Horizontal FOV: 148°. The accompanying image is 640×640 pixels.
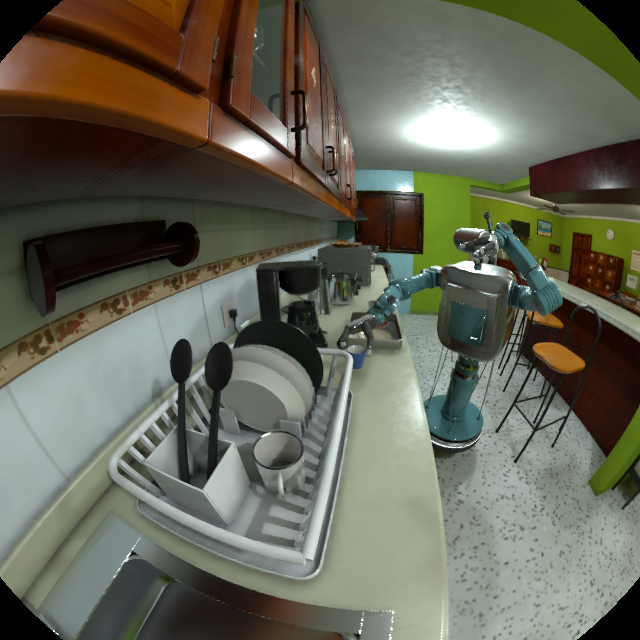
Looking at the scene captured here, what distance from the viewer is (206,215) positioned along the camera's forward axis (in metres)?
0.676

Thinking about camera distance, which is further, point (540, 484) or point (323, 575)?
point (540, 484)

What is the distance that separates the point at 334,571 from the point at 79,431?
50.5 centimetres

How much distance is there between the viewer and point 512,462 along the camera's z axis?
1.113 metres

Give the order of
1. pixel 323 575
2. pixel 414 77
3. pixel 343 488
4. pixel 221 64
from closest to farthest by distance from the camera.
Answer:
1. pixel 221 64
2. pixel 323 575
3. pixel 343 488
4. pixel 414 77

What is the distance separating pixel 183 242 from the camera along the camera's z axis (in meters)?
0.488

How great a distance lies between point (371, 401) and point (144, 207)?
29.24 inches

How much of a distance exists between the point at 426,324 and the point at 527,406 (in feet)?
6.729

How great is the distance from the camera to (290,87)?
1.186 feet

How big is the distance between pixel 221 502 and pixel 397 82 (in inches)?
74.90

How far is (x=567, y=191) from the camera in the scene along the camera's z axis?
1.231m

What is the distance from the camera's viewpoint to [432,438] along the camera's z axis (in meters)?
1.244

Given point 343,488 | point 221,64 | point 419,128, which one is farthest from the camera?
point 419,128

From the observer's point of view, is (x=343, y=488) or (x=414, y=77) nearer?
(x=343, y=488)

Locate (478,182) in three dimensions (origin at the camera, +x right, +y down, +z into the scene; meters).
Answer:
(2.502, -2.170, 2.921)

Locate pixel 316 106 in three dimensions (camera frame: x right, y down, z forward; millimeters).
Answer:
(-11, -691, 591)

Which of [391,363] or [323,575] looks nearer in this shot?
[323,575]

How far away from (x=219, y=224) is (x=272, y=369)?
0.585 m

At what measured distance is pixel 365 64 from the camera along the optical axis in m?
0.789

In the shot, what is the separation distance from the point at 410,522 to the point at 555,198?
127.15 inches

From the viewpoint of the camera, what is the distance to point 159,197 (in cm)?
47.2

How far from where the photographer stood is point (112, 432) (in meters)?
0.358

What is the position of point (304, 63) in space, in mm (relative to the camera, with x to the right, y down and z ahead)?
(-44, -735, 434)
